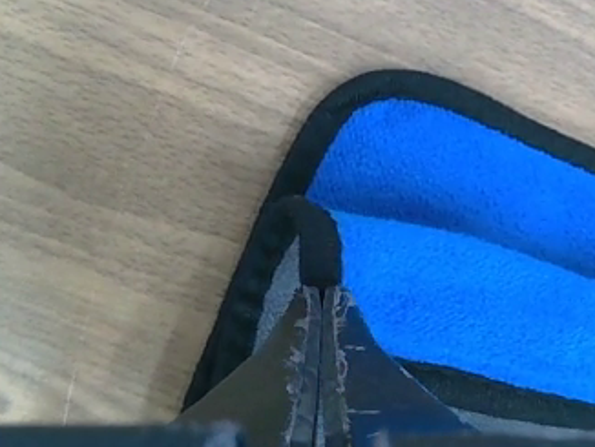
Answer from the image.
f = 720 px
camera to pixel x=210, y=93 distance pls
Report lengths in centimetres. 19.4cm
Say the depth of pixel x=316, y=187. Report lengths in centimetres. 19.9cm
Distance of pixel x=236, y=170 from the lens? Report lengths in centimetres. 19.6cm
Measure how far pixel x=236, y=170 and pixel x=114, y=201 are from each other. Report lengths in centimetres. 3.3cm
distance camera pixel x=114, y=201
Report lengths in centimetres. 18.8cm
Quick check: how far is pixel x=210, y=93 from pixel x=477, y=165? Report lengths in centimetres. 8.1cm
